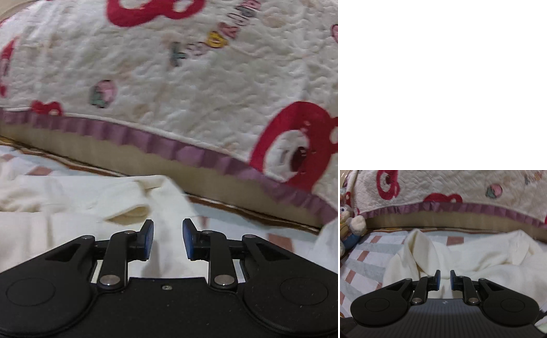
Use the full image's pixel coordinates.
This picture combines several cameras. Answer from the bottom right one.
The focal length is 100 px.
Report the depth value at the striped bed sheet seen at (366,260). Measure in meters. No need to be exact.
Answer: 0.34 meters
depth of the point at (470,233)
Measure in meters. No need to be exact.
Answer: 0.43 meters
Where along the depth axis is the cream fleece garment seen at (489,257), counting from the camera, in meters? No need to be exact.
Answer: 0.26 meters
